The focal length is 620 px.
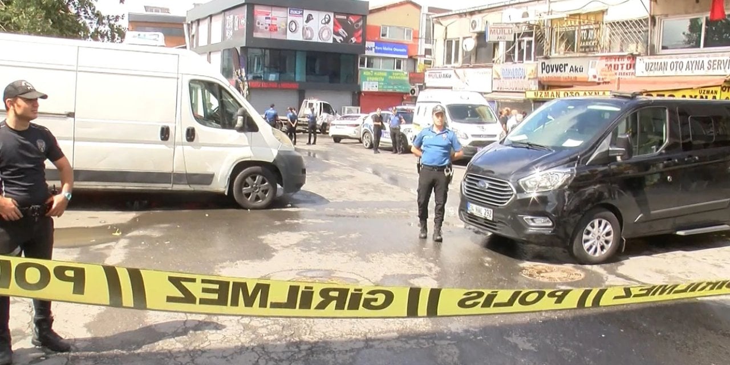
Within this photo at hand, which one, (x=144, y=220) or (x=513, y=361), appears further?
(x=144, y=220)

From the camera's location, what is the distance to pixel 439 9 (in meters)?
66.6

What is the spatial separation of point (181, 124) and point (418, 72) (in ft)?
144

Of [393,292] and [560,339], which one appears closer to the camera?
[393,292]

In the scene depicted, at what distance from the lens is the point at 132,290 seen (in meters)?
3.39

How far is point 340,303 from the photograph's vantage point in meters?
3.49

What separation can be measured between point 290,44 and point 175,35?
33932 mm

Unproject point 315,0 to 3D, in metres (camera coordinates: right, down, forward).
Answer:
(-3.80, -13.89, 47.53)

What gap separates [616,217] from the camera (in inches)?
289

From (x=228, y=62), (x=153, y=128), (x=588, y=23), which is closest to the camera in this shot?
(x=153, y=128)

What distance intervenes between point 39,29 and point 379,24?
4368cm

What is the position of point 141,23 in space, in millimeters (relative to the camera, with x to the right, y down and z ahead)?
(-26469, -18849, 73750)

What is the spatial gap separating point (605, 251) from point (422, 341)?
3.50 meters

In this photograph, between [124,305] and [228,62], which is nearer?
[124,305]

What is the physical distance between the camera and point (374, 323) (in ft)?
16.8

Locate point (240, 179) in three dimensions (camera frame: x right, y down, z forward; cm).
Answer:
(-192, -4, 963)

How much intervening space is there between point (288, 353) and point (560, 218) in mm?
3771

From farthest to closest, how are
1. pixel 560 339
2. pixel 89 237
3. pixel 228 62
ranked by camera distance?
pixel 228 62 > pixel 89 237 > pixel 560 339

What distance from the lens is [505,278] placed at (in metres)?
6.58

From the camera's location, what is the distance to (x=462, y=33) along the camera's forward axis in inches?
1236

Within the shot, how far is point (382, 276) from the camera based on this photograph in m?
6.43

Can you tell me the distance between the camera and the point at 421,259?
718cm

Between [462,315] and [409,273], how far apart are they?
2.92 metres
